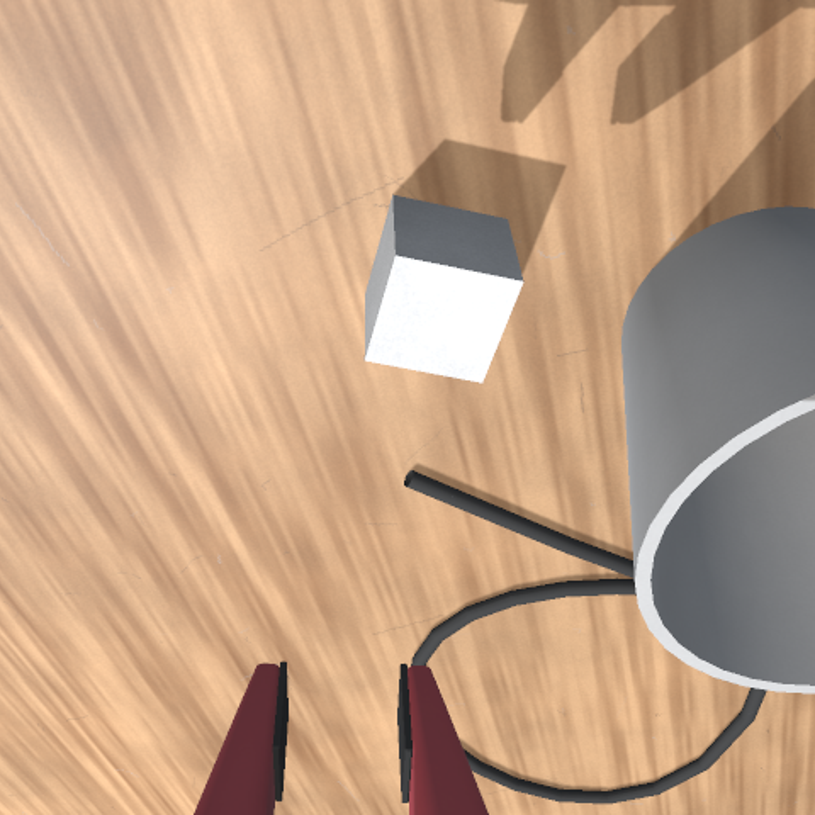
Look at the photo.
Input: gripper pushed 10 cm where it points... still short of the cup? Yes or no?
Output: No
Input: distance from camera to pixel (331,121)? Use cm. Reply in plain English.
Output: The camera is separated from pixel (331,121) by 19.7 cm.
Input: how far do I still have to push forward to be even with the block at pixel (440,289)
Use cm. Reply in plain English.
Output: For the fingertips to be even with the block at pixel (440,289), the arm must advance 7.9 cm.
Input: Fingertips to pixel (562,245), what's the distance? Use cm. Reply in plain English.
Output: Straight-line range from the fingertips to pixel (562,245): 12.3 cm.
